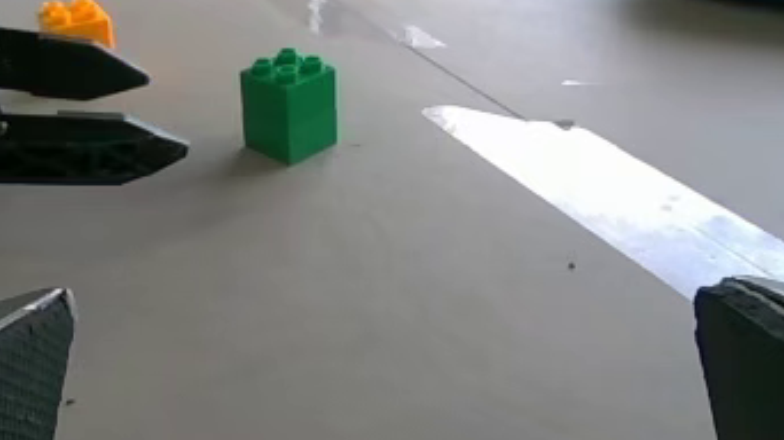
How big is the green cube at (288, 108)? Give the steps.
Physical size ≈ 5.1 cm
Endpoints: (288, 49), (288, 163)
Apparent size = 163 - 49 = 114 px
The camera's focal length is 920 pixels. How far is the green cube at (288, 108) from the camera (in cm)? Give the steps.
Depth = focal length * physical size / apparent size = 920 * 5.1 / 114 = 41.2 cm
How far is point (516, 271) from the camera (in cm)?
33.9
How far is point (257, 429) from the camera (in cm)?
27.1
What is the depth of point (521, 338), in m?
0.306
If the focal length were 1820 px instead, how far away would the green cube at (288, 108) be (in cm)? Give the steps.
Depth = focal length * physical size / apparent size = 1820 * 5.1 / 114 = 81.4 cm
